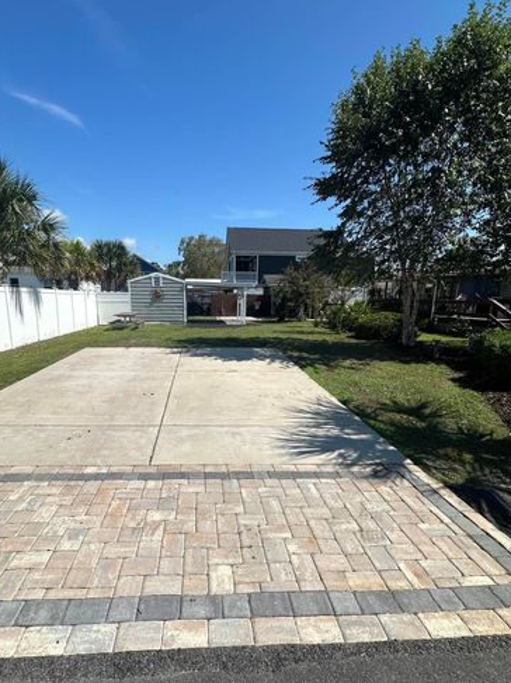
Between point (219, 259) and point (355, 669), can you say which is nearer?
point (355, 669)

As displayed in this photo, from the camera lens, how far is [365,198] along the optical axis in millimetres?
12298

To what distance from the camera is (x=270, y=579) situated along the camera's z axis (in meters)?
2.49

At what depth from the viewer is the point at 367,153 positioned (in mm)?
11538

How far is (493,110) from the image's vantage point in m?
10.5

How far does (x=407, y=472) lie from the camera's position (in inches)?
166

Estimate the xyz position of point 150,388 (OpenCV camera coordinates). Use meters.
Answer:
(-1.89, 0.87, 7.36)

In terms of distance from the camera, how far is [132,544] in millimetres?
2755

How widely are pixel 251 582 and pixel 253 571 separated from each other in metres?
0.10

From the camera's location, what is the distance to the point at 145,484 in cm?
368

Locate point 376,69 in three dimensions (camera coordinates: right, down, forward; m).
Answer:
(3.01, -6.76, 11.51)

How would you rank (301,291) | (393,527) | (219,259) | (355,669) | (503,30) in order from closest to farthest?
(355,669), (393,527), (503,30), (301,291), (219,259)

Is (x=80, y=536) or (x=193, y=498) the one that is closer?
(x=80, y=536)

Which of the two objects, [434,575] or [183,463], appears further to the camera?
[183,463]

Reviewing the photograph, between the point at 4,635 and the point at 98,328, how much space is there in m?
20.8

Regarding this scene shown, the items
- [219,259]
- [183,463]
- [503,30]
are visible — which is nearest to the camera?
[183,463]

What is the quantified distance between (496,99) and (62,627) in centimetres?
1274

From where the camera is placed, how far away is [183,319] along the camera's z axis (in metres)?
24.0

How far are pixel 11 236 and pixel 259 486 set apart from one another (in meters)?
12.7

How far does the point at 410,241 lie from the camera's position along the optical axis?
11545 mm

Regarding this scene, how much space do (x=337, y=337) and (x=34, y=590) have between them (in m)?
14.7

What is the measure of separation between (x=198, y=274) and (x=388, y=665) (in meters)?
60.4

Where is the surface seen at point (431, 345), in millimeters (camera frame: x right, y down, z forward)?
(4840, 162, 12006)
